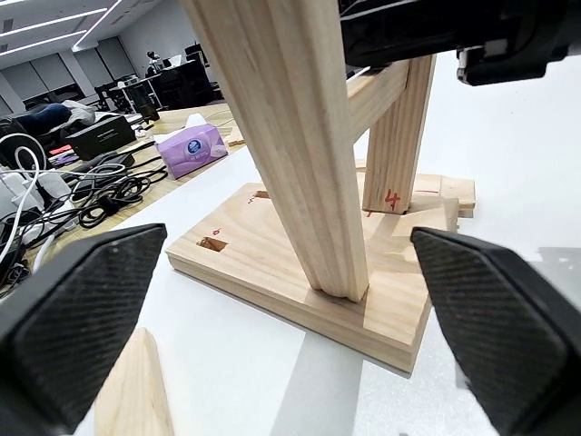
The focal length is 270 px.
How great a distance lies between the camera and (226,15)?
7.1cm

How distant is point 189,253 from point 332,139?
8.39 inches

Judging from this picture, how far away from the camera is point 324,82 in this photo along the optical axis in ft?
0.247

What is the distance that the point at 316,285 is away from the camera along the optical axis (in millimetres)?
170

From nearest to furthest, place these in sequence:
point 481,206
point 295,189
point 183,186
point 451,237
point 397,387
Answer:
point 451,237 < point 295,189 < point 397,387 < point 481,206 < point 183,186

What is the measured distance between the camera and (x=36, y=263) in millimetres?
414

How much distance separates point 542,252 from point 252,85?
0.737 ft

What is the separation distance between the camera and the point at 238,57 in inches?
3.05

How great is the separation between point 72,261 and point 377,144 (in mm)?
196

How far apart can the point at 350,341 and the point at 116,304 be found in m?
0.133

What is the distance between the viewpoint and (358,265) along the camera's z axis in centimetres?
13.9

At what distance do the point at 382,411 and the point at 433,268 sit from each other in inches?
3.79

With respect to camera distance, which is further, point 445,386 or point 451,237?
point 445,386

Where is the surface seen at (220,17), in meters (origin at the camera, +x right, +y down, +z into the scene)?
(-0.018, -0.054, 0.072)

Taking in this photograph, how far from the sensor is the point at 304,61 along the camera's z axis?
72 millimetres

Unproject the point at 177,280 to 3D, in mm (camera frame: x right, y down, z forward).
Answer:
(-113, 55, 277)

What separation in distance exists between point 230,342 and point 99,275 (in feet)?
0.487

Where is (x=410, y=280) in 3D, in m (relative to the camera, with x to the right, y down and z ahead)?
(0.071, 0.032, 0.161)

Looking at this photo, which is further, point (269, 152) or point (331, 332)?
point (331, 332)

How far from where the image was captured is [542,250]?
193 millimetres

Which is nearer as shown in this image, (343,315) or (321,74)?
(321,74)

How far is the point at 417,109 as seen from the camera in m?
0.168

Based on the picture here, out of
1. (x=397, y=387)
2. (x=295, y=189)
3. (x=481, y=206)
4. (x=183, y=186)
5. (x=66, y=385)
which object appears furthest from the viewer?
(x=183, y=186)
